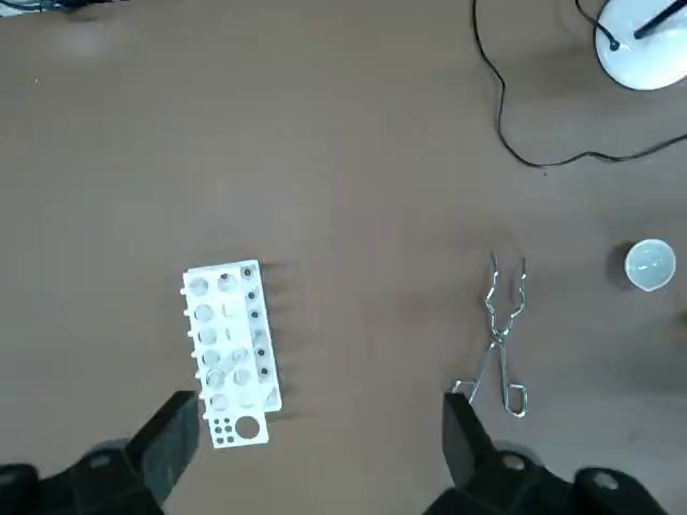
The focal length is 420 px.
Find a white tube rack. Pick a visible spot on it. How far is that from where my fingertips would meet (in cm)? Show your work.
Where the fingertips would meet: pixel (323, 398), depth ≈ 15.6 cm
White tube rack: pixel (229, 348), depth ≈ 50.4 cm
Forward = object depth - fingertip depth = 50.4 - 15.6 = 34.8 cm
Right of the fingertips ≈ -13.2 cm
Down from the fingertips ≈ 5.2 cm
Total distance = √(forward² + right² + down²) = √(34.8² + (-13.2)² + 5.2²) = 37.6 cm
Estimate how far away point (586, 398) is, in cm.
59.2
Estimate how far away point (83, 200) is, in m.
0.591
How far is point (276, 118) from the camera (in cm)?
57.0
